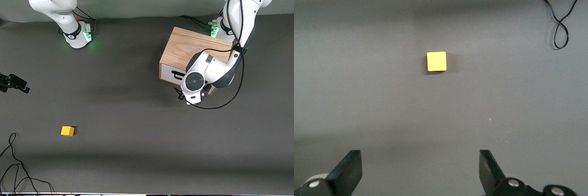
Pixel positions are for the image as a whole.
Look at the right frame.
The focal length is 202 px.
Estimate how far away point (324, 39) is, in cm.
60.0
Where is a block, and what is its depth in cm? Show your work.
Pixel: (436, 60)
Endpoints: (426, 62), (447, 61)
Apparent size = sqrt((447 - 426)**2 + (62 - 61)**2) = 21 px
Actual size ~ 5.4 cm
Distance = focal length * actual size / apparent size = 202 * 5.4 / 21 = 51.9 cm
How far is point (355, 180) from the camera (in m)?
0.141
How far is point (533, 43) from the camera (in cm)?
56.3
